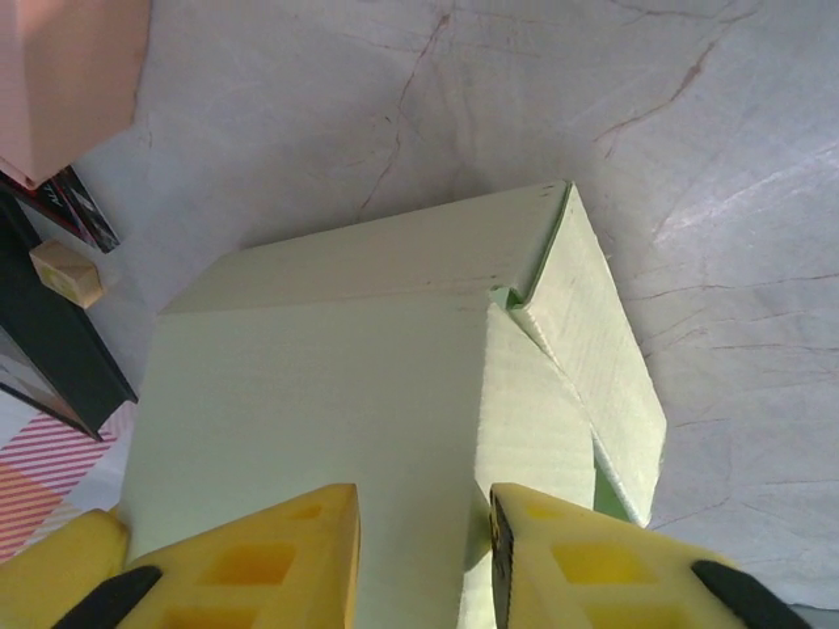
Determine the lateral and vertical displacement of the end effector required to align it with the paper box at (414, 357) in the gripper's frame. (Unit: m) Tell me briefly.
0.001 meters to the left and 0.017 meters up, roughly.
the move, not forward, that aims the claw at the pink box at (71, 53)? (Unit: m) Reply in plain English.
0.090 meters to the left and 0.075 meters up in the gripper frame.
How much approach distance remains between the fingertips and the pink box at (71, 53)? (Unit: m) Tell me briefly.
Something like 0.080 meters.
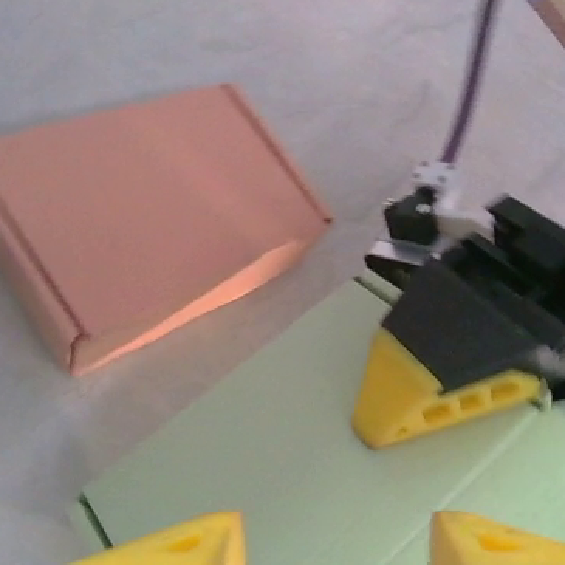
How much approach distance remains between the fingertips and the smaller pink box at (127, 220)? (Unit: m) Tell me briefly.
Something like 0.199 meters.
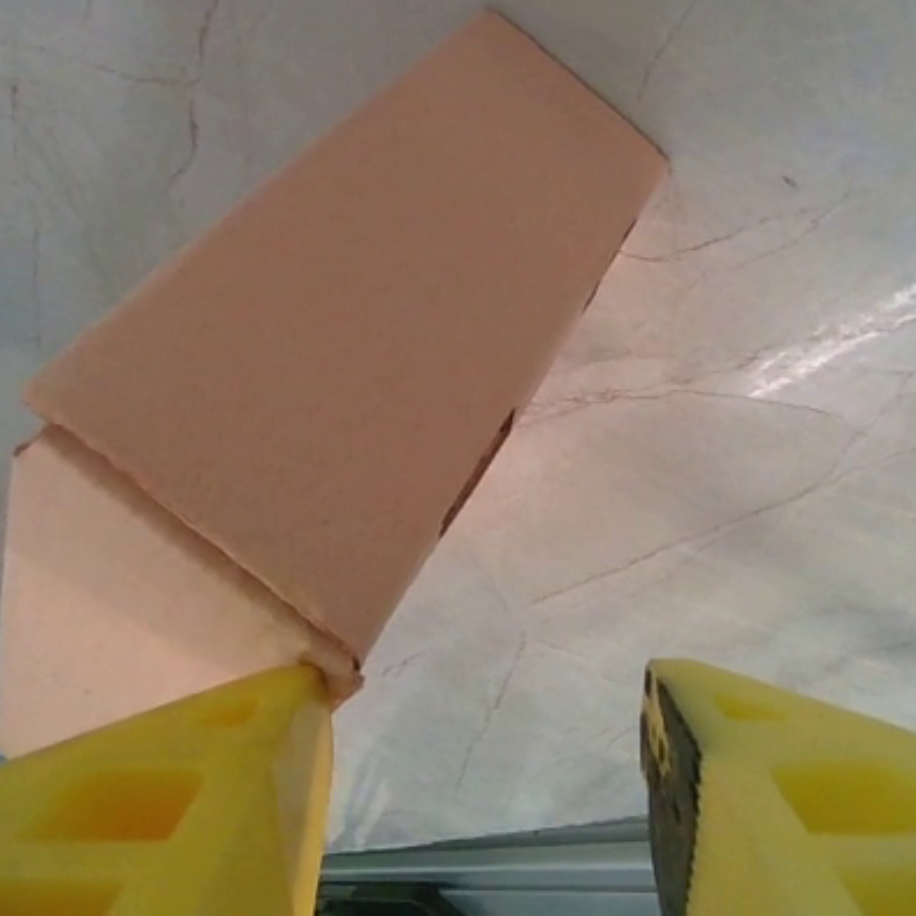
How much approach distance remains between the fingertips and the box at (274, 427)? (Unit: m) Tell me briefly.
Something like 0.012 meters.
